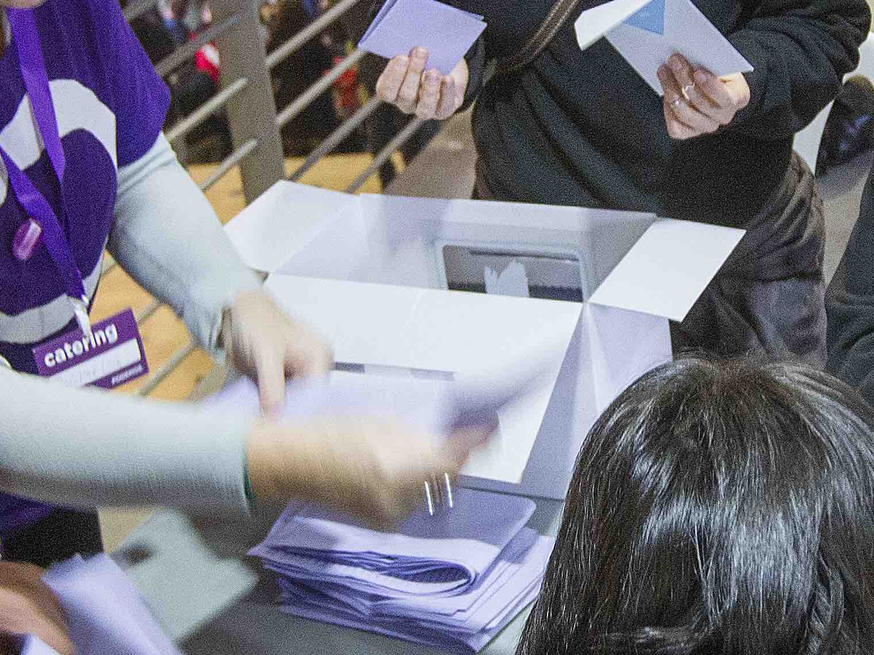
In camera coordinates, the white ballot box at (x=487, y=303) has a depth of 188.8 cm.
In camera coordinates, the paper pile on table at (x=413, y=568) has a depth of 189.0 cm.
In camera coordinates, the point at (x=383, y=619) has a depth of 190.9 cm.
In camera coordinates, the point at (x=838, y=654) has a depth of 136.5 cm.
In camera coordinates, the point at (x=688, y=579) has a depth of 136.1 cm.
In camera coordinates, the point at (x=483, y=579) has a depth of 189.4 cm.
